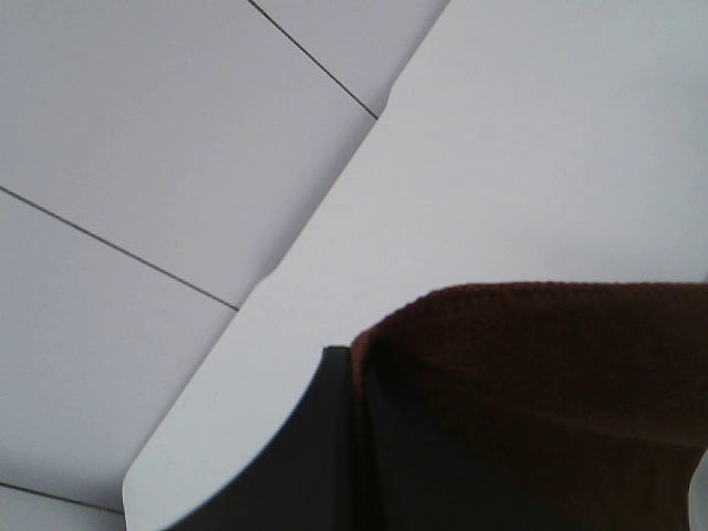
From the viewpoint of this photo, the spot at (206, 76) is 78.5 centimeters away.
From the lens, the spot at (298, 451) is about 7.7 centimeters away.
The spot at (189, 490) lies at roughly 77.8 centimeters from the camera.
